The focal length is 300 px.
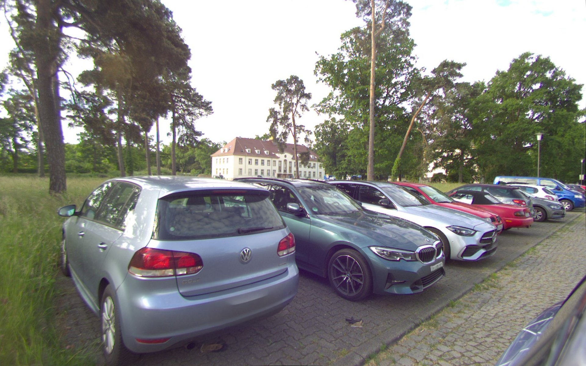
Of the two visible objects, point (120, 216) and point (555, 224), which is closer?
point (120, 216)

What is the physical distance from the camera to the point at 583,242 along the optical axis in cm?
777

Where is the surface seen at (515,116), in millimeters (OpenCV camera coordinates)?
(47540, -12856, 63778)

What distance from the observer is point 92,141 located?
8.66 meters

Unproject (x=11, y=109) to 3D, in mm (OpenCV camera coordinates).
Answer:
(-37628, -9149, 41000)

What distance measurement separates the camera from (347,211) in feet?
15.4

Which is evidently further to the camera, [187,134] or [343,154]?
[343,154]

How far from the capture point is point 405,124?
5275 centimetres

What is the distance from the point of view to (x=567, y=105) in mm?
61150

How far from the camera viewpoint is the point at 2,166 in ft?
244

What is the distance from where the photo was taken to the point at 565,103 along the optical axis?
59.8m

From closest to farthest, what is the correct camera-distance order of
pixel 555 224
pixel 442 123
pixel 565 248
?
pixel 565 248 → pixel 555 224 → pixel 442 123

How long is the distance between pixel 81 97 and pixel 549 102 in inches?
2962

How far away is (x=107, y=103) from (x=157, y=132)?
25.7 meters

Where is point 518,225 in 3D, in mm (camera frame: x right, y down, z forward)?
(6598, 1270, 8723)

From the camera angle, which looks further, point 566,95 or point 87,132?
point 566,95

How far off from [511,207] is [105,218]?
33.2ft

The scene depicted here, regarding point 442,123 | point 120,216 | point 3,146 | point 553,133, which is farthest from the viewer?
point 3,146

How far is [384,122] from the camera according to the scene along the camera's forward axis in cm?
5117

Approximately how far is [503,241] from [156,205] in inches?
340

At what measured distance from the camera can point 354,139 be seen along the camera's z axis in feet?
172

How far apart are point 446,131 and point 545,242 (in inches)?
1724

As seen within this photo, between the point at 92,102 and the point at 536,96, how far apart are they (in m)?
70.9
